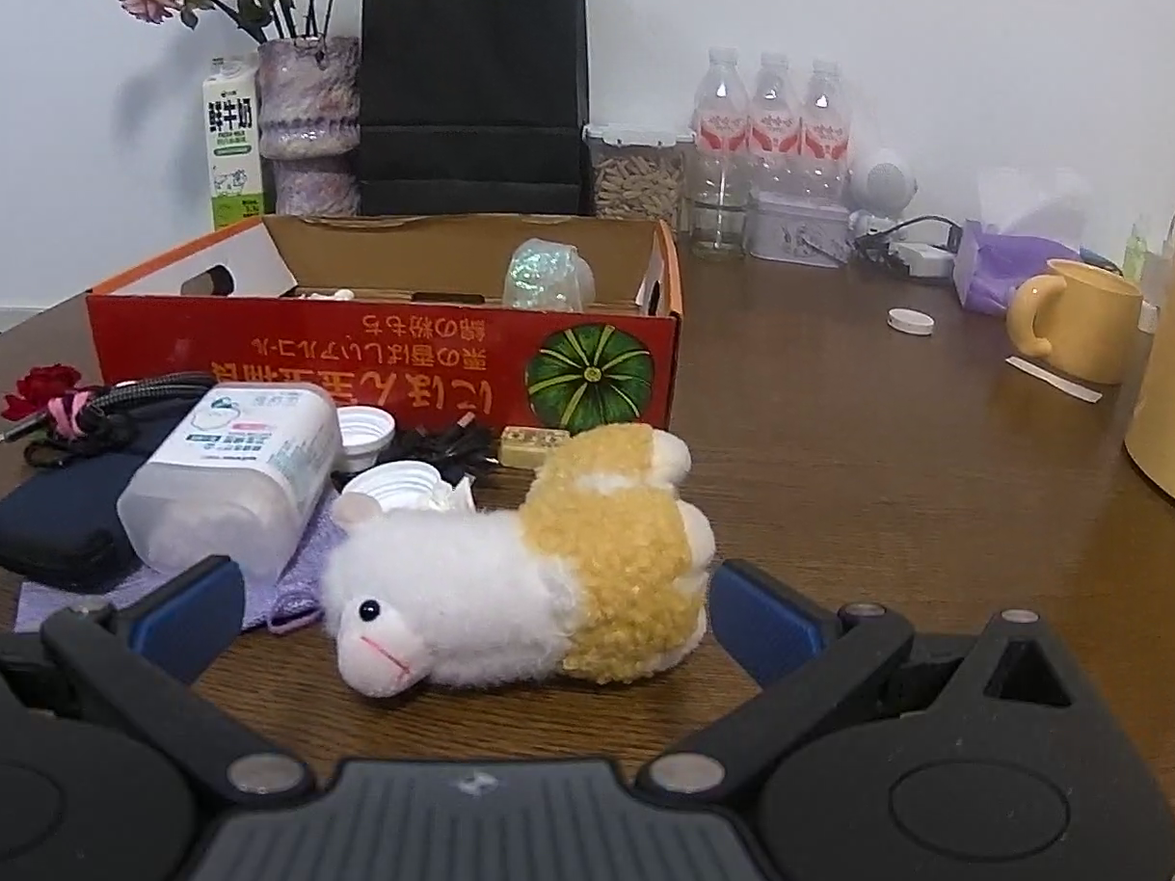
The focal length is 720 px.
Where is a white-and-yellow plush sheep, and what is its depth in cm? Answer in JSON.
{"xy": [527, 585], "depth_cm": 18.9}
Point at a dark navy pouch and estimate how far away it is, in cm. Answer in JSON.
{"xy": [45, 527], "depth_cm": 23.3}
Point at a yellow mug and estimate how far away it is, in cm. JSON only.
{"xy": [1077, 320], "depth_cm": 40.4}
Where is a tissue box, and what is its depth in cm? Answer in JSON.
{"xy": [1004, 267], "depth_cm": 52.9}
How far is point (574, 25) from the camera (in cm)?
66.3
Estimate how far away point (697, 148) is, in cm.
71.1
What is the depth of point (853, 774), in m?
0.051
